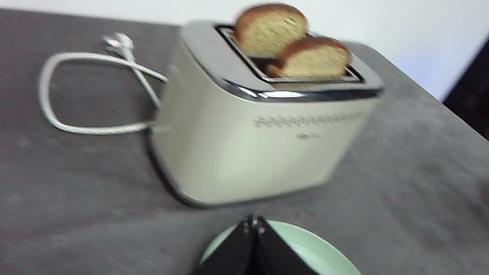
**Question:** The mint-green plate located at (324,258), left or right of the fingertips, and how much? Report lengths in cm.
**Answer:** Right 8.4 cm

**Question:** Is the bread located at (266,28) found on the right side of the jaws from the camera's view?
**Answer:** Yes

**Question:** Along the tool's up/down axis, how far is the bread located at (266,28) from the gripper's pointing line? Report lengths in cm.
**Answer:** Up 2.7 cm

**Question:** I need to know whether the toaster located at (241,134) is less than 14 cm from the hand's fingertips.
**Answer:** No

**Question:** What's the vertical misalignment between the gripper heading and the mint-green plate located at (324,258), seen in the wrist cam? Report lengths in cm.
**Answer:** Down 22.8 cm

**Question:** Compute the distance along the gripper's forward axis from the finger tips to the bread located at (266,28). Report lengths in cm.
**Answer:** About 38.5 cm

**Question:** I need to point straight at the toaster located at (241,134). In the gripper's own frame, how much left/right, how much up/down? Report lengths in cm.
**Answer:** Left 1.2 cm and down 6.9 cm

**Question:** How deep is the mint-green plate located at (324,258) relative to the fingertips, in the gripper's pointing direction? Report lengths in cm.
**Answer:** About 30.4 cm

